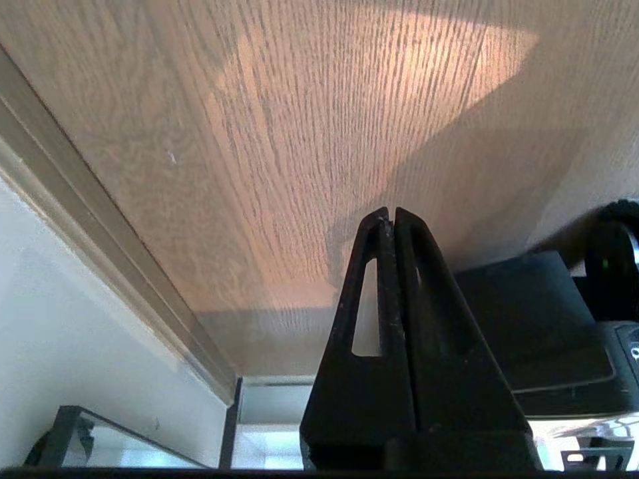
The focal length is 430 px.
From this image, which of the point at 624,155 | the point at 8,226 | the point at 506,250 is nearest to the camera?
the point at 8,226

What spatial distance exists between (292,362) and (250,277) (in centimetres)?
37.0

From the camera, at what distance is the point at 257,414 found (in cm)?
100.0

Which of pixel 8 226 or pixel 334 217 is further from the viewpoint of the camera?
pixel 334 217

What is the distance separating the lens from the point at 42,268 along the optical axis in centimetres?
41.8

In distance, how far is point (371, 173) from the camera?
46.2 cm

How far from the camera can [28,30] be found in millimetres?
339

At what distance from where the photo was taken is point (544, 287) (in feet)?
1.500

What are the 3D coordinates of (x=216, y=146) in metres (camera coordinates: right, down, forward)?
(-0.099, -0.090, 0.435)

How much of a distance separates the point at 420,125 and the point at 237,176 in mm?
196

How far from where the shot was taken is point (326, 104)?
0.391 metres

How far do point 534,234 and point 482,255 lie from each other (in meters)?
0.072

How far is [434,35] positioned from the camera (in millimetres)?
332

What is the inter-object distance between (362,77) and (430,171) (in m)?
0.137

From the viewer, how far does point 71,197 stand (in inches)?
16.99

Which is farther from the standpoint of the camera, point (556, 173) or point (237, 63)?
point (556, 173)

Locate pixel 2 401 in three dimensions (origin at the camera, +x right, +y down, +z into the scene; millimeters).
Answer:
(-259, 134, 375)
